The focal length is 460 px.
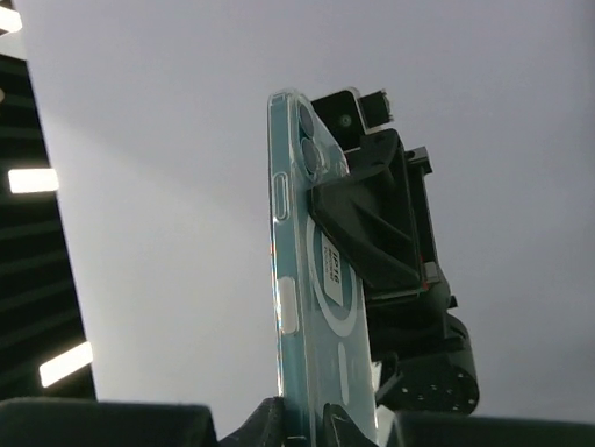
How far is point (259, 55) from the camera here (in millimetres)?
677

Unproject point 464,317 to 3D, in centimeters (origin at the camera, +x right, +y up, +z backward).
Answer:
(25.5, -14.3, -70.2)

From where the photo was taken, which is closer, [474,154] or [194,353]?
[474,154]

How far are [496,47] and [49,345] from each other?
6.818 feet

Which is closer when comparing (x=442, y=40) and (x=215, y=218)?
(x=442, y=40)

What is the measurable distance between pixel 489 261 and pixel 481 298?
0.06 meters

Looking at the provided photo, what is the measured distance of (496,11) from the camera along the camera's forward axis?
587 mm

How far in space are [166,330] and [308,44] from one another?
1.765ft

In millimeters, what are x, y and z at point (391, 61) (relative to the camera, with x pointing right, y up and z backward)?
(133, 230, -636)

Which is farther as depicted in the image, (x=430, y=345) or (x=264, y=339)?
(x=264, y=339)

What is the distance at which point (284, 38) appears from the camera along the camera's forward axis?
66.5cm

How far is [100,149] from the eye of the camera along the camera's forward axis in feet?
2.53

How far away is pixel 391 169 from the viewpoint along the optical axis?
0.23 m

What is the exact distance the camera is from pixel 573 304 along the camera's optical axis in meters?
0.66

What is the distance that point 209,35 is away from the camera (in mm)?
685

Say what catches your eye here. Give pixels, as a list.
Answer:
- clear phone case [334,298]

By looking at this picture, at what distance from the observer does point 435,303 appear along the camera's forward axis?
1.011 feet

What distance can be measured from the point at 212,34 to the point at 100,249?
1.386 feet
